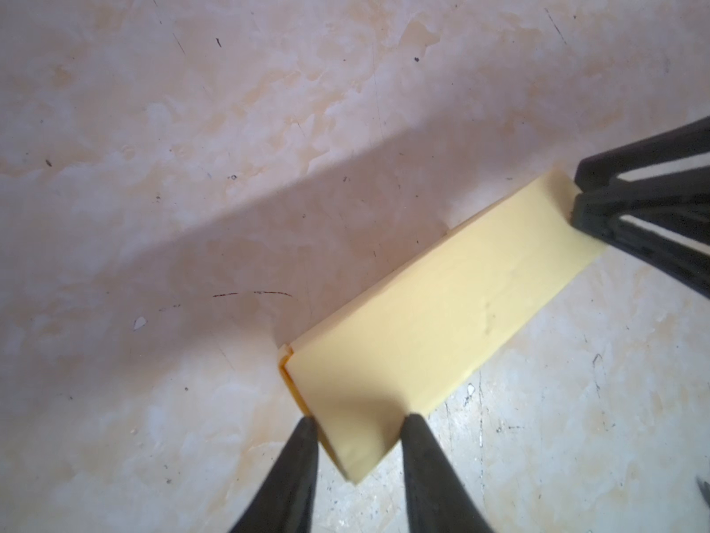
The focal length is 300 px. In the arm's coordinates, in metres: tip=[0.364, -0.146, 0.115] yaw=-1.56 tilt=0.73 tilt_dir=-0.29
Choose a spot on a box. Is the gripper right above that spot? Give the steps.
Box: pixel (435, 314)
Spot straight below the gripper: (358, 433)
Gap right in the picture ≈ 0.030 m
Gap up in the picture ≈ 0.036 m
Picture right, in the arm's axes = (cos(yaw), sin(yaw)) = (cos(-1.56), sin(-1.56)) = (0.011, -1.000)
Picture up, in the arm's axes = (-sin(yaw), cos(yaw)) = (1.000, 0.011)
Move = gap right × picture right + gap up × picture up = 0.030 × (0.011, -1.000) + 0.036 × (1.000, 0.011) = (0.036, -0.030) m
Target = tip + move = (0.364, -0.146) + (0.036, -0.030) = (0.400, -0.176) m
Distance to move = √(0.036² + (-0.030)²) = 0.047 m
Lined up (within 0.02 m)? 0.047 ≥ 0.02, so no
